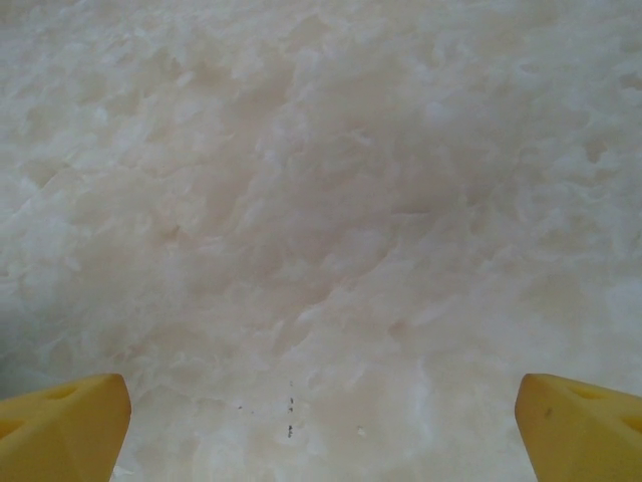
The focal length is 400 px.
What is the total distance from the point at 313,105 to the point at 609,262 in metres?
0.20

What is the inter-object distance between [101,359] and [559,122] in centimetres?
32.8

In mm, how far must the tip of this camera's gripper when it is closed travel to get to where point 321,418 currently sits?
140

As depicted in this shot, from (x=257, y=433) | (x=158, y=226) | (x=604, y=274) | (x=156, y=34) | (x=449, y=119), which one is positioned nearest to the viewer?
(x=604, y=274)

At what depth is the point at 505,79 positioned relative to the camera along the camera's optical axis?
0.25 m

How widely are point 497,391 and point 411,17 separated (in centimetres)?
24.9

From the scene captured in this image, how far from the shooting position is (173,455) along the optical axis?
0.771 ft

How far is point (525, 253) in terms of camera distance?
21.5 centimetres

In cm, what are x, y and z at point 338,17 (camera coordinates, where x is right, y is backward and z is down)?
(1.3, -29.3, -17.0)

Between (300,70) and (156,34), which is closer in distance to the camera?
(300,70)

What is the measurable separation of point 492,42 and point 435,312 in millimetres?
180

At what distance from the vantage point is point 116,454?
3.55 inches

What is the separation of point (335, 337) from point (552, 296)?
11.9 centimetres

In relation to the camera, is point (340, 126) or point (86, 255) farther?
point (86, 255)

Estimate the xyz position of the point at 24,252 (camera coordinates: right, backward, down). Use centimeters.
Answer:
(-23.6, -31.0, 0.6)

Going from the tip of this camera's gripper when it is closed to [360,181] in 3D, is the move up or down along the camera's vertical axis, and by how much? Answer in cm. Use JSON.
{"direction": "up", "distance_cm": 7.6}

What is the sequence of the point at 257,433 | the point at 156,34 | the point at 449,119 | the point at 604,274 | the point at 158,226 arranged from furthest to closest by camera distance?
1. the point at 156,34
2. the point at 158,226
3. the point at 449,119
4. the point at 257,433
5. the point at 604,274

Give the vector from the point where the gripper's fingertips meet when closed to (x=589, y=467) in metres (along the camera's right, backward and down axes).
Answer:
(0.048, 0.022, 0.005)

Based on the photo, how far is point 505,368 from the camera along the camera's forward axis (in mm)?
203

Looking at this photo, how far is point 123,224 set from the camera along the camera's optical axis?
0.959ft

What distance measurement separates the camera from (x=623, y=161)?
0.21m

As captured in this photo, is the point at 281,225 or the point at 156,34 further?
the point at 156,34

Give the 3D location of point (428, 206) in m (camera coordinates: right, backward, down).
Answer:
(0.064, -0.237, -0.023)

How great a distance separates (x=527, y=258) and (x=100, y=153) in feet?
1.05

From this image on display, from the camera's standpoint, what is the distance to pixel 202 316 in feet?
0.84

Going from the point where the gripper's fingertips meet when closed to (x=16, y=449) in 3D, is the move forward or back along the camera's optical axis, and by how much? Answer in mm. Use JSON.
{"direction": "back", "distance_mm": 32}

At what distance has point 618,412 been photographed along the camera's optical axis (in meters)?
0.07
